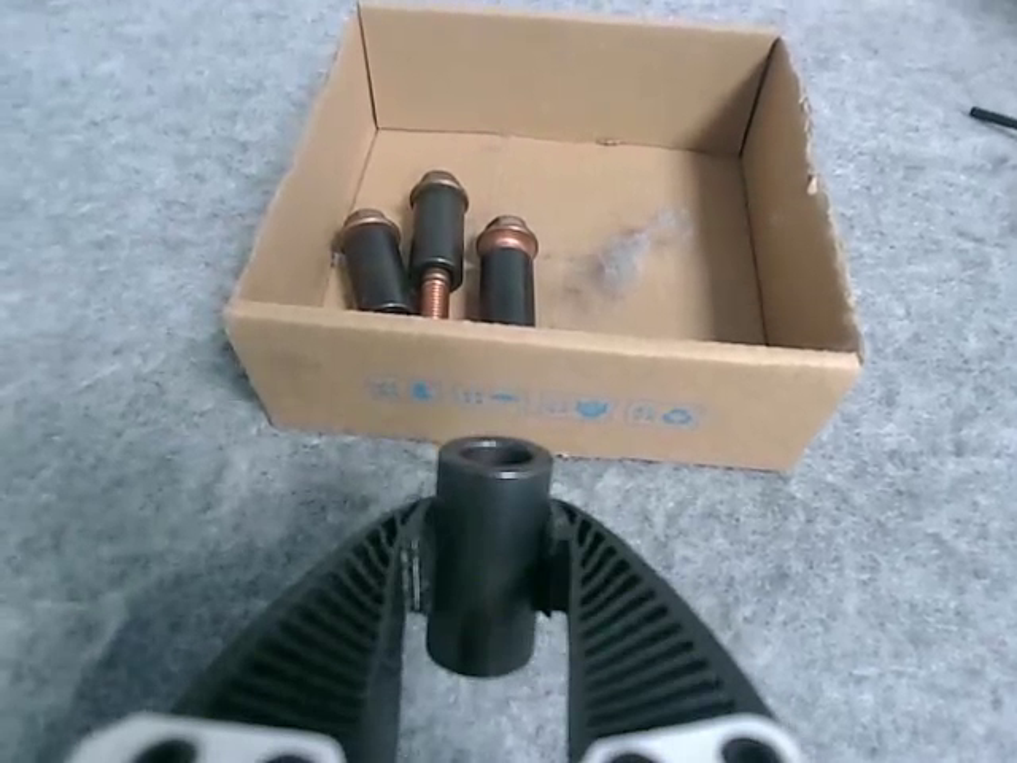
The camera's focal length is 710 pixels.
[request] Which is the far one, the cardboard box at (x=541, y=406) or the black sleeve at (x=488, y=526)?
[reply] Farther: the cardboard box
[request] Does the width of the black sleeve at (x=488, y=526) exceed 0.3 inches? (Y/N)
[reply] Y
